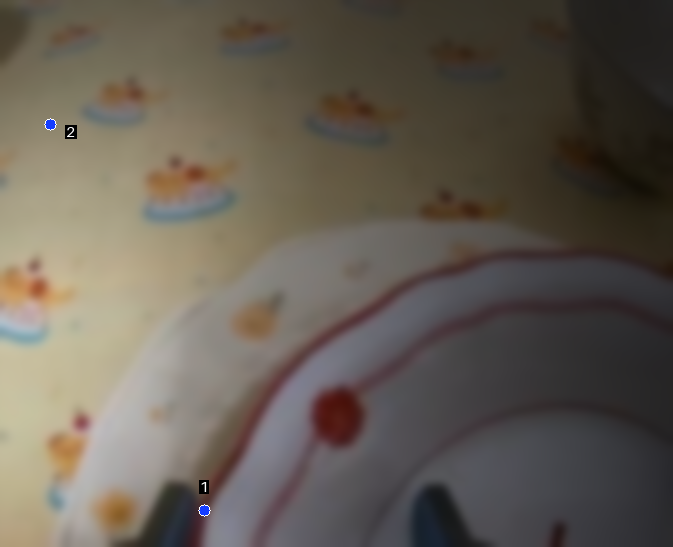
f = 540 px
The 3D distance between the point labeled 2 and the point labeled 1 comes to 22.6 centimeters.
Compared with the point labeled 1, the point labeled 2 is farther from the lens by 14.5 centimeters.
